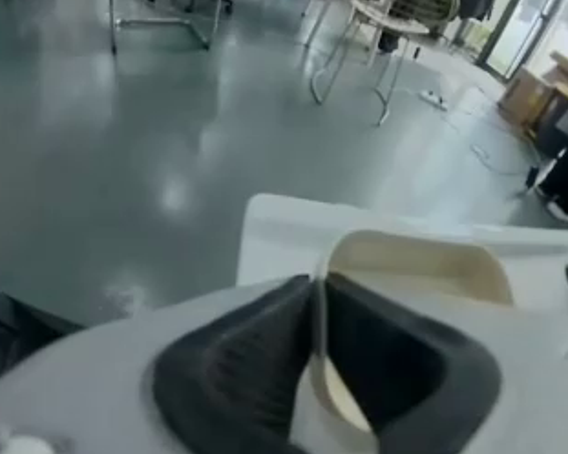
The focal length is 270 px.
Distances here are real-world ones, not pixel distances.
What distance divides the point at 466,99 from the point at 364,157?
1599mm

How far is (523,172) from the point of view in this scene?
1.279m

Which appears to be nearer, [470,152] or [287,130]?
[287,130]

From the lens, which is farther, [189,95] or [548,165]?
[548,165]

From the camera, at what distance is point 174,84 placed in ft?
3.171

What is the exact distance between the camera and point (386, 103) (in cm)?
130.3

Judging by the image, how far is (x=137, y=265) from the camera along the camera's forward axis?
1.985ft

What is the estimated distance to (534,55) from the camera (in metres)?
2.169

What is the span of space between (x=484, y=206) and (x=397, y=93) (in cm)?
88.7

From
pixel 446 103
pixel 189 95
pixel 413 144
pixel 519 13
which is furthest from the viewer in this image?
pixel 519 13

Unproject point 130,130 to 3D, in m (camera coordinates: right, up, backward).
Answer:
(-0.501, 0.282, -0.792)

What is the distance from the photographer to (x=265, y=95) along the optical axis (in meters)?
1.074

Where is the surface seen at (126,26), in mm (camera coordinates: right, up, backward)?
(-923, 1047, -1156)

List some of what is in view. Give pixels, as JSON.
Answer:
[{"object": "cream soap dish", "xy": [420, 265]}]

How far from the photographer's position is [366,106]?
124.4 centimetres

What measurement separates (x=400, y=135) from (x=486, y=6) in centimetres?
363.4

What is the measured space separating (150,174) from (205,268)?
31.7 centimetres

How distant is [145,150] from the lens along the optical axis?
2.516 ft
